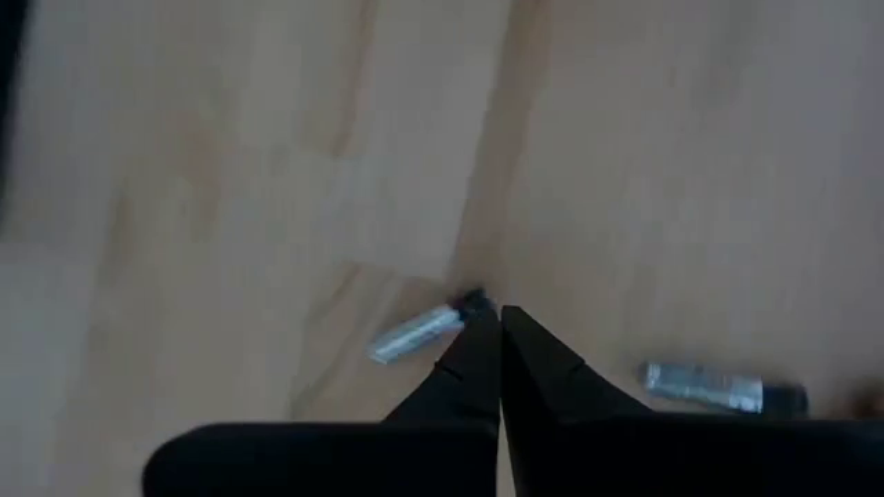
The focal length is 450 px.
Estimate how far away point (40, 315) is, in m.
0.185
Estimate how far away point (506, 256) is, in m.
0.148
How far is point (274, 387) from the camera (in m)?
0.163
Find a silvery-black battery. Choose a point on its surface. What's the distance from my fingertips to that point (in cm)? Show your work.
Where the fingertips would meet: pixel (489, 328), depth ≈ 10.9 cm
Silvery-black battery: pixel (444, 319), depth ≈ 15.0 cm
Ahead = object depth - fingertip depth = 15.0 - 10.9 = 4.1 cm
Right of the fingertips ≈ -1.1 cm
Down from the fingertips ≈ 0.4 cm
Straight-line distance = sqrt(ahead^2 + right^2 + down^2) = sqrt(4.1^2 + (-1.1)^2 + 0.4^2) = 4.3 cm
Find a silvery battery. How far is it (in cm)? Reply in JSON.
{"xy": [677, 381], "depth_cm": 13.6}
